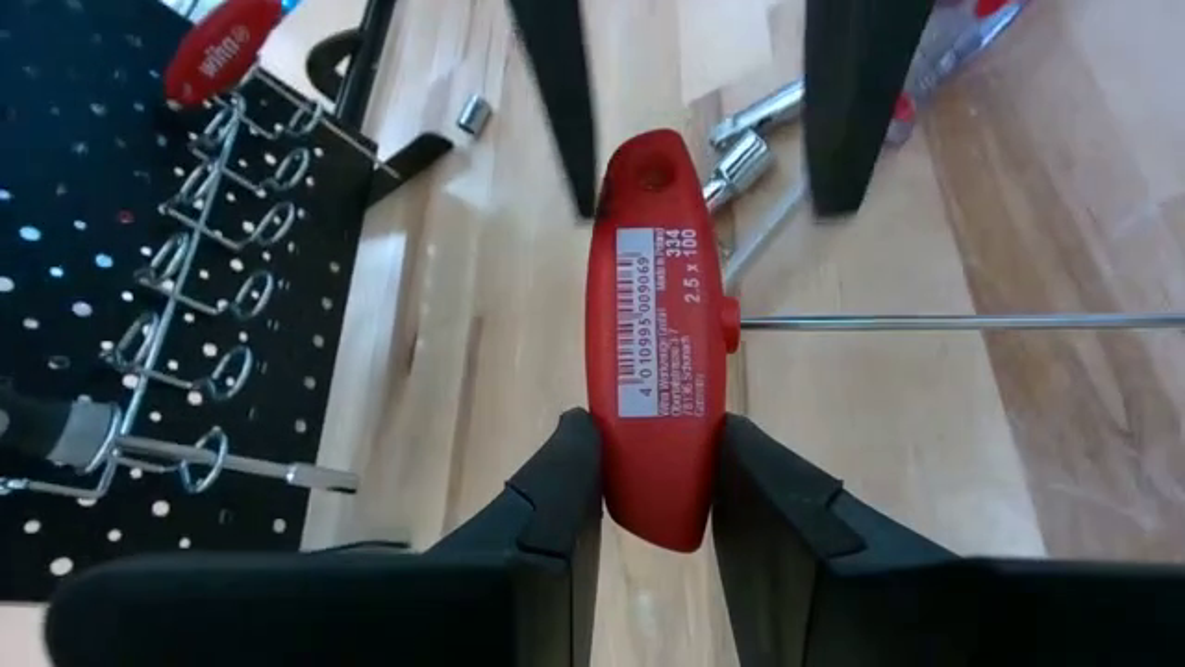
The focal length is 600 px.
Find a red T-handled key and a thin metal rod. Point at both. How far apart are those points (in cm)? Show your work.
Red T-handled key: pixel (660, 312), depth ≈ 10.5 cm
Thin metal rod: pixel (1050, 321), depth ≈ 15.1 cm
Difference in the image plane ≈ 10.4 cm
Depth difference = 15.1 − 10.5 = 4.6 cm
Distance = √(difference in the image plane² + depth difference²) = √(10.4² + 4.6²) = 11.4 cm
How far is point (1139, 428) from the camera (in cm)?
13.6
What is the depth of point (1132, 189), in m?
0.154
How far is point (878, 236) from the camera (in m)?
0.193
